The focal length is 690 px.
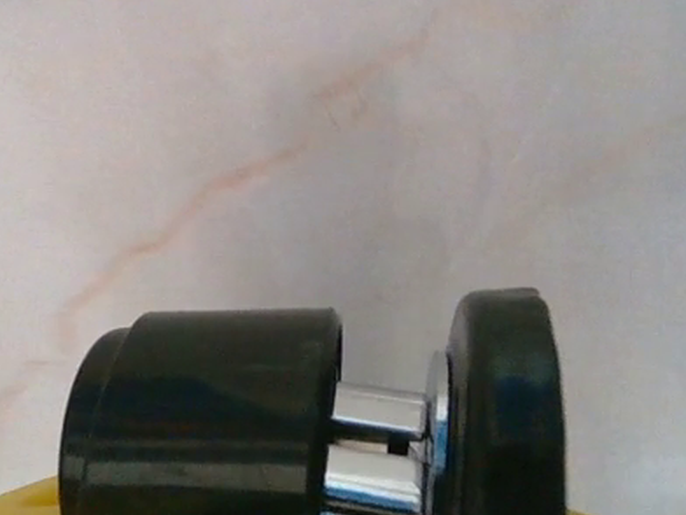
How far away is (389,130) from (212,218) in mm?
41

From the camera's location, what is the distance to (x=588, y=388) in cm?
15.5

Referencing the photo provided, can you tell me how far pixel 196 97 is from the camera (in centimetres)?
14.0

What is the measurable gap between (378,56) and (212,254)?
2.11 inches

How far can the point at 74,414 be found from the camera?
0.201 feet

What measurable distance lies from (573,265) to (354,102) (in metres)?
0.06

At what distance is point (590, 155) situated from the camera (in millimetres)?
145

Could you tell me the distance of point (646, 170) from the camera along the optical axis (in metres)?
0.15

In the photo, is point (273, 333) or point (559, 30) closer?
point (273, 333)

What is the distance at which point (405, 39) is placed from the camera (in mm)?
139

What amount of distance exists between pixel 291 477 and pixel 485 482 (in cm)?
1.6

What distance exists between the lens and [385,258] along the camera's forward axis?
148mm

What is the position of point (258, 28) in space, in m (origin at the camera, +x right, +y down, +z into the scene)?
(-0.017, -0.046, 0.138)

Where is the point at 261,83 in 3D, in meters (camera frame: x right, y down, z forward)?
(-0.017, -0.036, 0.140)

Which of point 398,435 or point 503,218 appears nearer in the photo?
point 398,435

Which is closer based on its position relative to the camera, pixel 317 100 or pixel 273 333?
pixel 273 333

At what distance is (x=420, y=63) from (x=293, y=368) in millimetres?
93

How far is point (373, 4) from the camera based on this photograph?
0.452ft

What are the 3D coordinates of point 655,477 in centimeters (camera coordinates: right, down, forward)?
(6.9, 4.9, 16.0)

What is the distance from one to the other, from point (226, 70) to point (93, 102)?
0.095ft

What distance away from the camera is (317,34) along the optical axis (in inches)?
5.45
